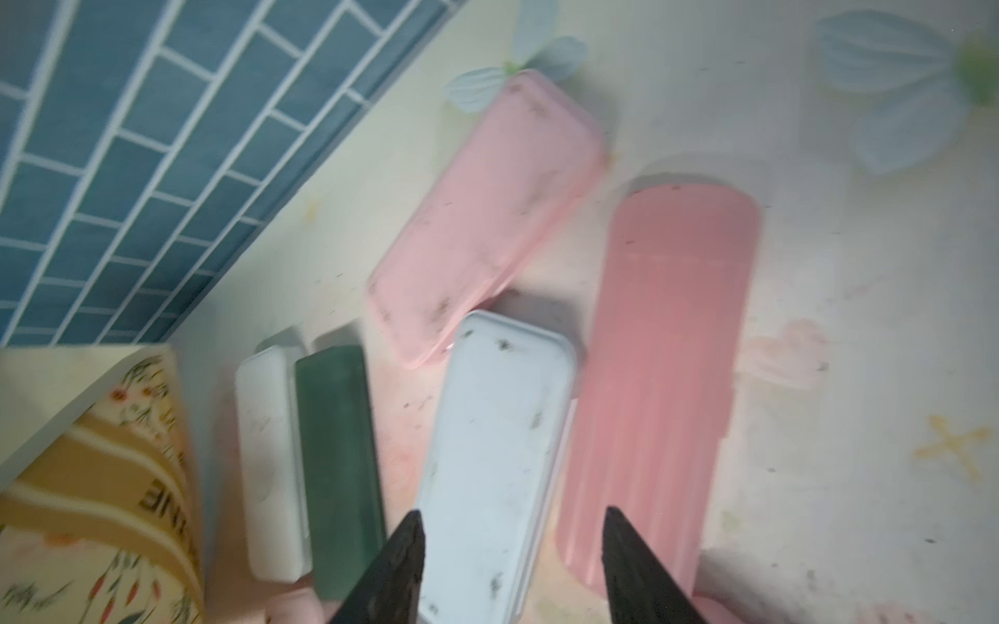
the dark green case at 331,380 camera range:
0.31 m
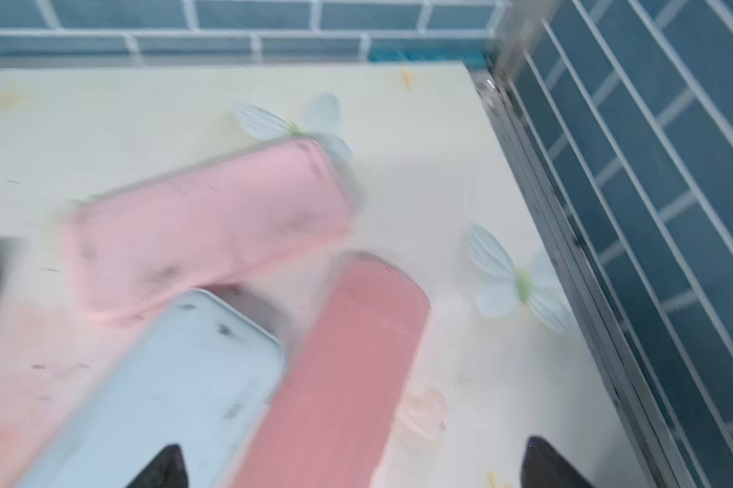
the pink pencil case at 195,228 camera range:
0.31 m
